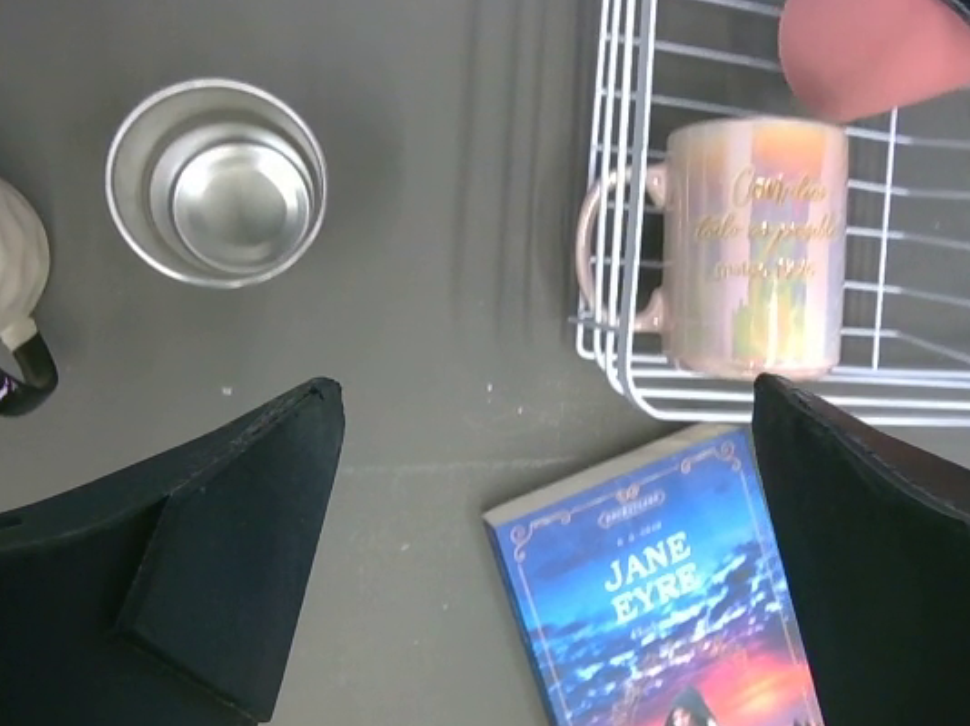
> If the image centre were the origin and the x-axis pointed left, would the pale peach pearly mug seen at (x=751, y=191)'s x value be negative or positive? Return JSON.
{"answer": "negative"}
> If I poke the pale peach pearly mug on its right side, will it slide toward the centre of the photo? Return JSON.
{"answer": "yes"}
